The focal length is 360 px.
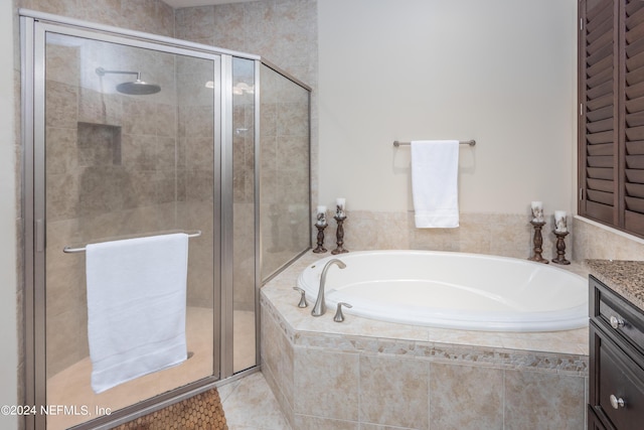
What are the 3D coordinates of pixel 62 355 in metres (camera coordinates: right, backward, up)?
(-1.09, -1.49, -0.59)

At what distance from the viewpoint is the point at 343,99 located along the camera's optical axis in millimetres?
2672

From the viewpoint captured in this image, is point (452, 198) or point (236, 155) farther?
point (452, 198)

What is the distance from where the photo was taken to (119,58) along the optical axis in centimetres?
154

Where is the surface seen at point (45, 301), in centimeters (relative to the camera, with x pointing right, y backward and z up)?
(-113, -145, -35)

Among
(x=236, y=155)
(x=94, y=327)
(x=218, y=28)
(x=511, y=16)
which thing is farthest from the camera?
(x=218, y=28)

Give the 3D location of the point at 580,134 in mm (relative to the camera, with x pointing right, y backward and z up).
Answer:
(1497, -2061, 467)

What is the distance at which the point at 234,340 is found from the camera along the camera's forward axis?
6.28 ft

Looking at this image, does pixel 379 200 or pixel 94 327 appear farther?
pixel 379 200

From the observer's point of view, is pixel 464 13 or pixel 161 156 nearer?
pixel 161 156

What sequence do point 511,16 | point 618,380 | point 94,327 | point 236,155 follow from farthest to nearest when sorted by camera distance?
point 511,16 → point 236,155 → point 94,327 → point 618,380

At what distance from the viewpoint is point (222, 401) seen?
1761mm

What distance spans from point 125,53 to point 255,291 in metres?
1.30

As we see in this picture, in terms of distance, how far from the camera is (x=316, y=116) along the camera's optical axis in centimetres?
272

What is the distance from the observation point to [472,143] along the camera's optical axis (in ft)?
8.06

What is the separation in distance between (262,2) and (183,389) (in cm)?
271

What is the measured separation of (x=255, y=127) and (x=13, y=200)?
1100 mm

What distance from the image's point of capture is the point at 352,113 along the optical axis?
2.66 metres

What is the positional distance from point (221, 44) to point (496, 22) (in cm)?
205

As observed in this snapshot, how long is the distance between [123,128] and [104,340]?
921mm

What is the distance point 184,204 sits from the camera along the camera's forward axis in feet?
5.72

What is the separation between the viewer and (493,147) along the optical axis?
97.2 inches

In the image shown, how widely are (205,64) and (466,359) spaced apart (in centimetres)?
174
